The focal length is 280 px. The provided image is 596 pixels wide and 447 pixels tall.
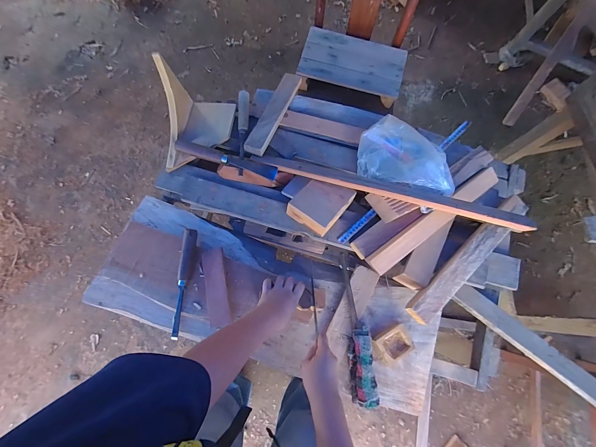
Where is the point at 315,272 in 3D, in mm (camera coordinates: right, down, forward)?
(46, 130, 739)

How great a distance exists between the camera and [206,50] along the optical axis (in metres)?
1.728

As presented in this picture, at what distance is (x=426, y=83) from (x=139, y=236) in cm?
176.2

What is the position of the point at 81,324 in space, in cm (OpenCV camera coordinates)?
(-103.9, 48.3, 132.3)

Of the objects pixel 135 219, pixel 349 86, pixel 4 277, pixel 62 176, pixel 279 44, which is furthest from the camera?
pixel 279 44

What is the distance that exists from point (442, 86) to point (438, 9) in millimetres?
675

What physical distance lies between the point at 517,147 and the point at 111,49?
2.364m

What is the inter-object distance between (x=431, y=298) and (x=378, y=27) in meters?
1.946

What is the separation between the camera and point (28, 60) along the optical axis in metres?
1.765

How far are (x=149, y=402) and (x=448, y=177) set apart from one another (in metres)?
0.691

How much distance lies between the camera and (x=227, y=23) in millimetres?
1761

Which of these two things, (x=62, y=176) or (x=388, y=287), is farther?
(x=62, y=176)

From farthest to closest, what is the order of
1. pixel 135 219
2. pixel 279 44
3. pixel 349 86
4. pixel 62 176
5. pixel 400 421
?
1. pixel 279 44
2. pixel 62 176
3. pixel 400 421
4. pixel 349 86
5. pixel 135 219

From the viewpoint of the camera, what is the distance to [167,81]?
2.169 feet

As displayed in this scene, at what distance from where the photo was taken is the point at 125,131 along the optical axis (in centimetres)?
156.5

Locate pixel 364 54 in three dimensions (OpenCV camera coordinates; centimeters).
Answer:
(24.6, -62.8, 102.2)

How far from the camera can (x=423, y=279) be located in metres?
0.656

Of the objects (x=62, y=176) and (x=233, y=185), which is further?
(x=62, y=176)

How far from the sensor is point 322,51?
102.8 cm

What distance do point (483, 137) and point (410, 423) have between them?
1585 millimetres

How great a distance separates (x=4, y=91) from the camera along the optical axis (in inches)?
66.41

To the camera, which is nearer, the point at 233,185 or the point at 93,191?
the point at 233,185

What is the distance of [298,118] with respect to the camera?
77.8 centimetres
